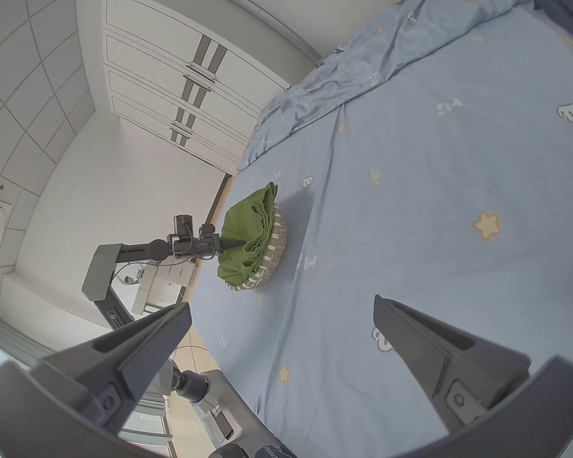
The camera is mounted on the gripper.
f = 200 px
1. Which is the far one, the surface at x=222, y=242 or the surface at x=287, y=344?
surface at x=222, y=242
2. How far back from the lens is the surface at x=178, y=136 in cm? Number only.
190.5
3. Find the difference in distance from the camera, the surface at x=172, y=149 versus the surface at x=272, y=46. [cm] Number only.
194.9
